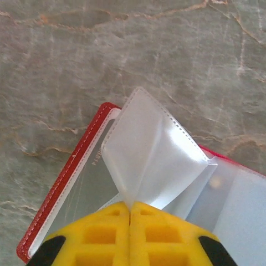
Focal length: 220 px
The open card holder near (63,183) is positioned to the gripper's left.
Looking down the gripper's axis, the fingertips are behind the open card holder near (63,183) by 1.5 inches.
